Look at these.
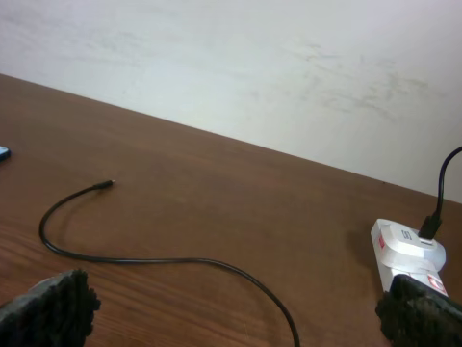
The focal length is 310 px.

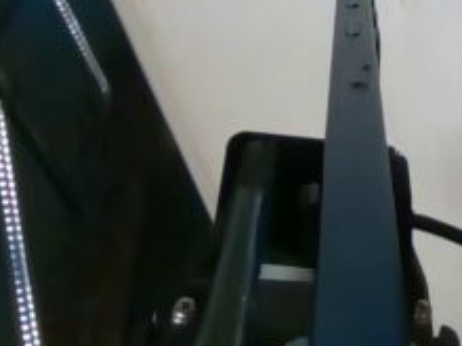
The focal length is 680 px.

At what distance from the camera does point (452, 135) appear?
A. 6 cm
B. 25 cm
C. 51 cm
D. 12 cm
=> C
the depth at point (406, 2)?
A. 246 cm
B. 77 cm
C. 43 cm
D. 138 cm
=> C
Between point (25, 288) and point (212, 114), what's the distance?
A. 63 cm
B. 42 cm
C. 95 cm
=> B
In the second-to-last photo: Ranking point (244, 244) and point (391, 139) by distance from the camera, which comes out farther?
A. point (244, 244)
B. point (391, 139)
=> B
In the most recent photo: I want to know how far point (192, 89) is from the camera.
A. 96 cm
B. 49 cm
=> B
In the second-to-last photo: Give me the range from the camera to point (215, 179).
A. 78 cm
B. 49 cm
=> B
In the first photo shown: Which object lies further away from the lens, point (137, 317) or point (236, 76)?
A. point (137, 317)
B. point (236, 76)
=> B
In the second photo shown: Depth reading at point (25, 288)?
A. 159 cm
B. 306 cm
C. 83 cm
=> C
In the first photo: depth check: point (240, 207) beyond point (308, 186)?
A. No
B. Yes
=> A
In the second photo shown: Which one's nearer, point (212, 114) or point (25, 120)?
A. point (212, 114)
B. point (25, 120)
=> A
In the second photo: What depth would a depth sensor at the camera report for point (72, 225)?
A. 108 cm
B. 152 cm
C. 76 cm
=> C
